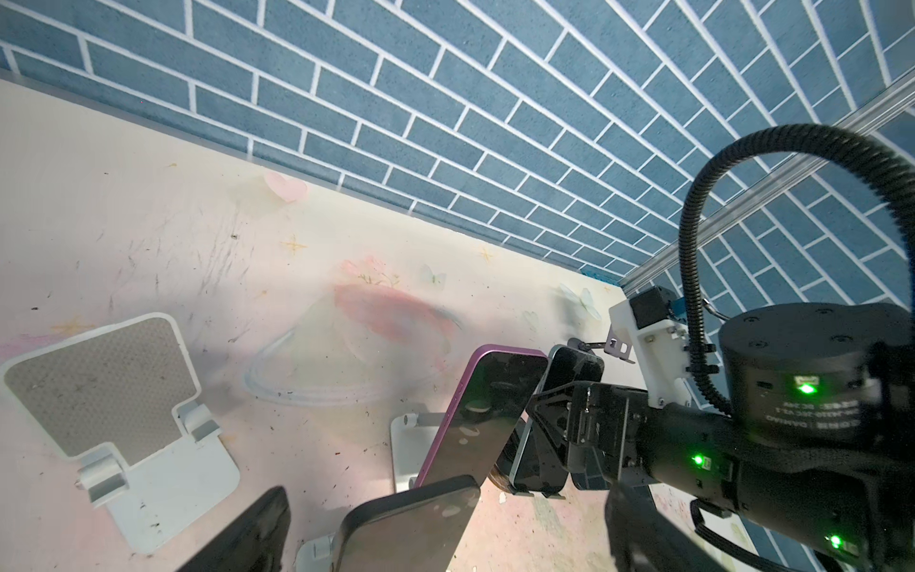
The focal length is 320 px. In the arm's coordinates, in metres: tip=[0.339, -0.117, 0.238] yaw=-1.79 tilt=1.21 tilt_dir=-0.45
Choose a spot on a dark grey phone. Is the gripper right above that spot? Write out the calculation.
Dark grey phone: pixel (411, 525)
Going straight down, the gripper lands at: (377, 515)
Gap right in the picture: about 0.021 m
Gap up in the picture: about -0.002 m
Picture right, in the arm's axes = (cos(yaw), sin(yaw)) = (cos(-1.79), sin(-1.79)) = (-0.217, -0.976)
Picture up, in the arm's axes = (-sin(yaw), cos(yaw)) = (0.976, -0.217)
Move = gap right * picture right + gap up * picture up = 0.021 * (-0.217, -0.976) + (-0.002) * (0.976, -0.217) = (-0.007, -0.020) m
Target = tip + move = (0.339, -0.117) + (-0.007, -0.020) = (0.332, -0.137) m
Distance to move = sqrt((-0.007)^2 + (-0.020)^2) = 0.021 m
Lined up (within 0.02 m)? 0.021 >= 0.02, so no
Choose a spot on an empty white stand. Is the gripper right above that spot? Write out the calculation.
Empty white stand: pixel (99, 386)
Going straight down, the gripper lands at: (377, 515)
Gap right in the picture: about -0.132 m
Gap up in the picture: about 0.055 m
Picture right, in the arm's axes = (cos(yaw), sin(yaw)) = (cos(-1.79), sin(-1.79)) = (-0.217, -0.976)
Picture up, in the arm's axes = (-sin(yaw), cos(yaw)) = (0.976, -0.217)
Move = gap right * picture right + gap up * picture up = -0.132 * (-0.217, -0.976) + 0.055 * (0.976, -0.217) = (0.082, 0.117) m
Target = tip + move = (0.339, -0.117) + (0.082, 0.117) = (0.421, 0.000) m
Distance to move = sqrt(0.082^2 + 0.117^2) = 0.143 m
Lined up (within 0.02 m)? 0.143 >= 0.02, so no
